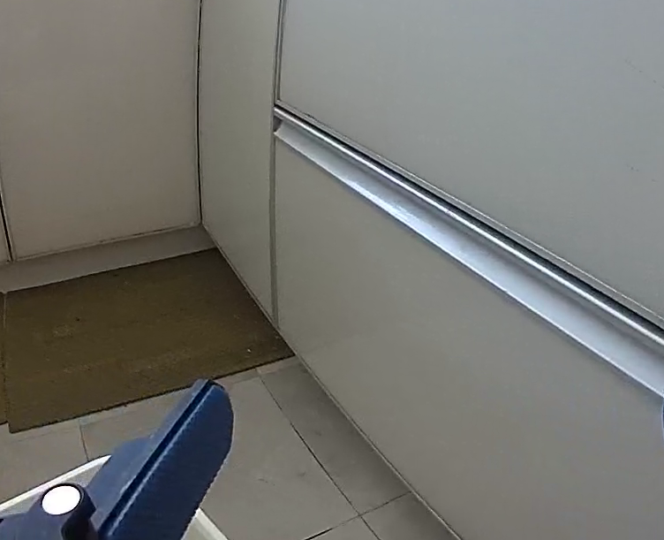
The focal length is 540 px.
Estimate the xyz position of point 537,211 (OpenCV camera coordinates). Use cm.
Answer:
(12.7, -3.6, 32.0)

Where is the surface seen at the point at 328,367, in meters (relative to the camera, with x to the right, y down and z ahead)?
(-0.007, 0.120, 0.670)

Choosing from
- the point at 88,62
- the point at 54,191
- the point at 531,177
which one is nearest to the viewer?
the point at 531,177

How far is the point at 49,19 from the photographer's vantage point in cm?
77.5

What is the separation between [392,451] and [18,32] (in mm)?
866

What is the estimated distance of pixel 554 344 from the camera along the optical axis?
328 mm

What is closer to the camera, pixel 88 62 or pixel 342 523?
pixel 342 523

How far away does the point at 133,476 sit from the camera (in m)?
0.08

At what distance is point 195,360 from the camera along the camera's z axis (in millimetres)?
872

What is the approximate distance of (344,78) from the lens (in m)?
0.49

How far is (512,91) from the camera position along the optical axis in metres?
0.32

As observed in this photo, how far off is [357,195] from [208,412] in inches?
16.68

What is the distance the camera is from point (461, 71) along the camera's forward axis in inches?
13.91

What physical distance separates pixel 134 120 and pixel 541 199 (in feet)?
2.73

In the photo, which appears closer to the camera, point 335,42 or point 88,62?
point 335,42

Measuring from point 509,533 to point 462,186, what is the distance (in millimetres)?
298

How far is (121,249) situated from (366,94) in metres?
0.77

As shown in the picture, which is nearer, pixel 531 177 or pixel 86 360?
pixel 531 177

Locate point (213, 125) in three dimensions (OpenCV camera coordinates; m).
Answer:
(-0.213, -0.244, 0.911)

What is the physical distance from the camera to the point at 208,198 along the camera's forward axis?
40.31 inches

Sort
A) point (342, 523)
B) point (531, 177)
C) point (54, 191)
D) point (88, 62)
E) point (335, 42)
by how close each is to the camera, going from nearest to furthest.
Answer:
point (531, 177)
point (335, 42)
point (342, 523)
point (88, 62)
point (54, 191)

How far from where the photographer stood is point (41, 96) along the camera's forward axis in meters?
0.83

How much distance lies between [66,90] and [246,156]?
0.39 metres
